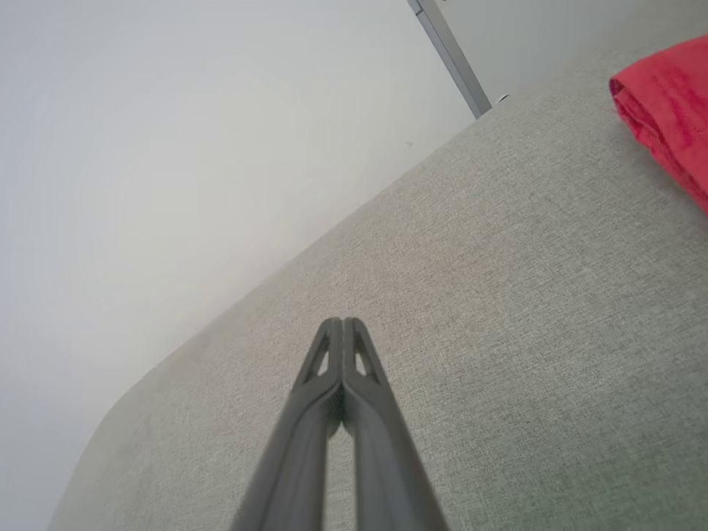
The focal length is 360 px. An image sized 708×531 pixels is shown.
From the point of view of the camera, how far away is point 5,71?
16.53 inches

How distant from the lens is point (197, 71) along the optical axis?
49.0 cm

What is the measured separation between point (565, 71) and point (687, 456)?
1.099 feet

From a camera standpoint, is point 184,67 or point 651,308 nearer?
point 651,308

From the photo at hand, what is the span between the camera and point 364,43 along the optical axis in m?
0.51

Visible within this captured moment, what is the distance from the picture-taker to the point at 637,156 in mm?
221

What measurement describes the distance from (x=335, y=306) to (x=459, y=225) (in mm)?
123

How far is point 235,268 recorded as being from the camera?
626 millimetres

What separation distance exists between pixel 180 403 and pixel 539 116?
46.1 cm

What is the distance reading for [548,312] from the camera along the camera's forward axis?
197mm

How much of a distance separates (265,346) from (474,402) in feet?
0.72

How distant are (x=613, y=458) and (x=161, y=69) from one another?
59.7cm

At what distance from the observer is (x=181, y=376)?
453mm

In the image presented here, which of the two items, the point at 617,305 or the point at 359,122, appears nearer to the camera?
the point at 617,305

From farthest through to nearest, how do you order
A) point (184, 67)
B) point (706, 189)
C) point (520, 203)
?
point (184, 67)
point (520, 203)
point (706, 189)

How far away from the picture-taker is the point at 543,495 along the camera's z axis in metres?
0.15

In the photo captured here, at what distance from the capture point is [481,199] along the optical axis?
287 millimetres

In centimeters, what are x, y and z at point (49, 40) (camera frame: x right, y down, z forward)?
(-37.4, -27.7, 41.6)

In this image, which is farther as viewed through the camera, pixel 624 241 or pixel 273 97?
pixel 273 97

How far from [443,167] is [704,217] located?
0.22 metres

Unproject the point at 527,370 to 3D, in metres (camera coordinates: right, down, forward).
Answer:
(0.087, 0.053, 0.186)

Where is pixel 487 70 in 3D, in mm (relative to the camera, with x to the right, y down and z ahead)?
(209, -306, 577)

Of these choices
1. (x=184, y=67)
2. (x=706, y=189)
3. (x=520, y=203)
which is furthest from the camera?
(x=184, y=67)
